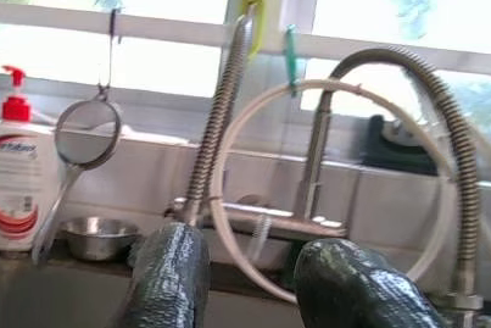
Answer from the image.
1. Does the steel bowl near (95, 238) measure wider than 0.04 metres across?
Yes
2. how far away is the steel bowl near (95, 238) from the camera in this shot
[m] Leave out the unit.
0.504
